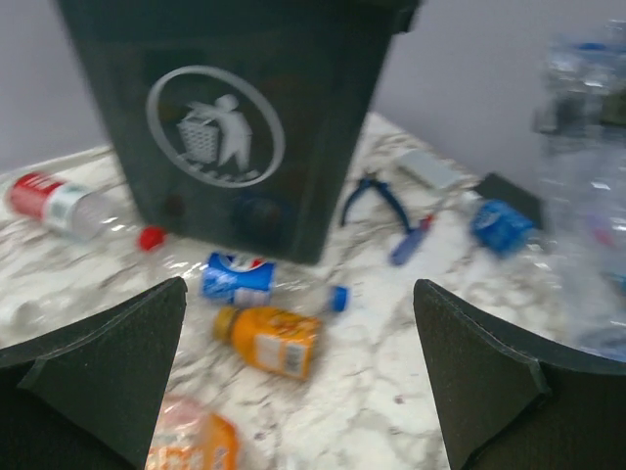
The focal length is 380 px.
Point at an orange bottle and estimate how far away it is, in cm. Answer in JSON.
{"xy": [275, 340], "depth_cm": 37.7}
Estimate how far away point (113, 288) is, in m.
0.457
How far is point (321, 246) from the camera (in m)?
0.487
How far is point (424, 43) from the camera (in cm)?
72.5
